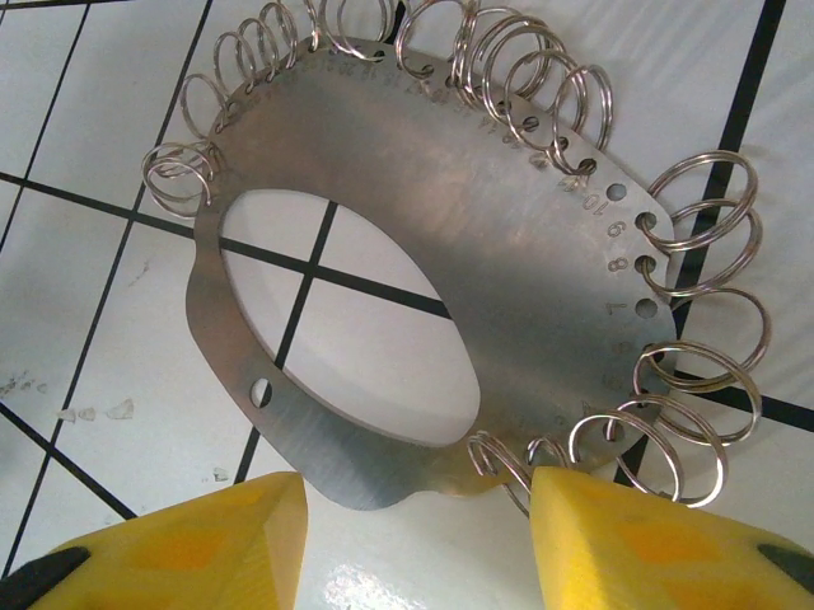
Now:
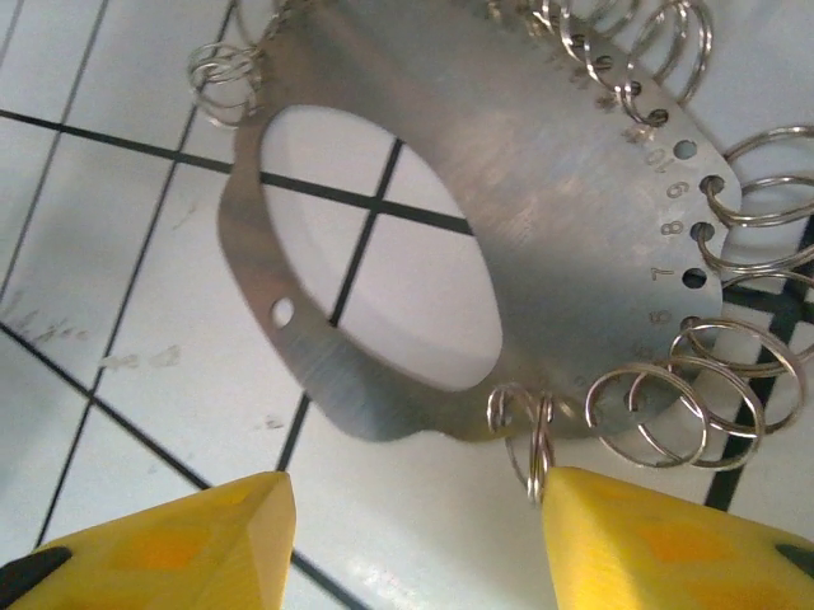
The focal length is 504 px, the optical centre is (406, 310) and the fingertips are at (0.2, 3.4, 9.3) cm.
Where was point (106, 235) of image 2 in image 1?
[65, 291]
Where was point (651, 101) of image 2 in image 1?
[578, 152]
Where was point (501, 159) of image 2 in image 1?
[453, 219]
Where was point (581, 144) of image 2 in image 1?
[523, 197]
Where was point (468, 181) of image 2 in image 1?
[426, 242]
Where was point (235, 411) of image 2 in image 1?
[187, 465]
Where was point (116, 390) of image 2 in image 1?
[73, 443]
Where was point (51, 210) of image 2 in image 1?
[12, 264]
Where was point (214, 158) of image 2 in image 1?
[165, 218]
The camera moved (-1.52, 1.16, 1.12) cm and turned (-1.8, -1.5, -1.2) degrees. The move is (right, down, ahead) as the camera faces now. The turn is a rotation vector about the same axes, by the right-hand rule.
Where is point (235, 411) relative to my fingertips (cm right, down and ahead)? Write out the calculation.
Match in image 1: (187, 465)
Lens distortion: small
Without the rotation = (187, 465) rotated by (1.8, 1.5, 1.2) degrees = (201, 442)
Shift in x = 201 - 235 = -34 px
Pixels from centre = 201 - 406 = -205 px
Depth = (focal length * move right - pixels from centre * move ahead) / shift = (504 * (-1.52) - (-205) * 1.12) / (-34) = (-766.08 - (-229.6)) / (-34) = -536.48 / (-34) = 15.8 cm
Right of the camera = (x - centre x) * depth / focal length = (235 - 406) * 15.8 / 504 = -5.4 cm
Down from the camera = (y - centre y) * depth / focal length = (411 - 310) * 15.8 / 504 = 3.2 cm
Offset = (right, down, depth) - fingertips = (-5.4, 3.2, 15.8) - (0.2, 3.4, 9.3) = (-5.6, -0.2, 6.5) cm
Would closing now pinch that exact spot? no
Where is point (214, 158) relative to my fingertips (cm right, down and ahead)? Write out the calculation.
Match in image 1: (165, 218)
Lens distortion: small
Without the rotation = (165, 218) rotated by (1.8, 1.5, 1.2) degrees = (182, 198)
Shift in y = 198 - 158 = 40 px
Pixels from centre = 198 - 310 = -112 px
Depth = (focal length * move down - pixels from centre * move ahead) / shift = (504 * 1.16 - (-112) * 1.12) / 40 = (584.64 - (-125.44)) / 40 = 710.08 / 40 = 17.8 cm
Right of the camera = (x - centre x) * depth / focal length = (214 - 406) * 17.8 / 504 = -6.8 cm
Down from the camera = (y - centre y) * depth / focal length = (158 - 310) * 17.8 / 504 = -5.4 cm
Offset = (right, down, depth) - fingertips = (-6.8, -5.4, 17.8) - (0.2, 3.4, 9.3) = (-7.0, -8.8, 8.5) cm
Would closing now pinch that exact spot? no
